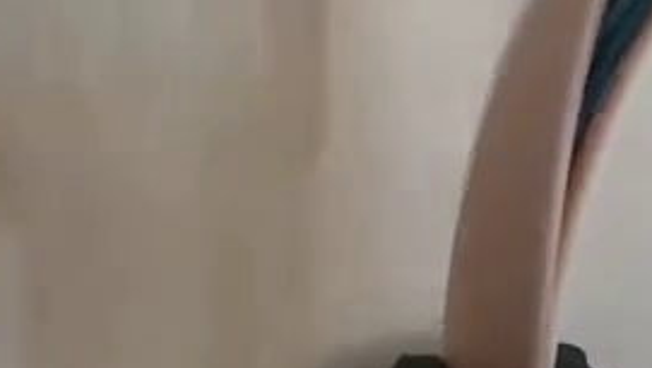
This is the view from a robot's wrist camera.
Prompt: Depth check: is the point at (186, 193) in front of the point at (537, 184) from the camera's point of view?
Response: no

Prompt: Tell me if the point at (641, 58) is beyond 0.2 metres from the camera.
Response: no

Prompt: Checking: how far is the point at (198, 37) from my camera right now?
Response: 0.233 metres

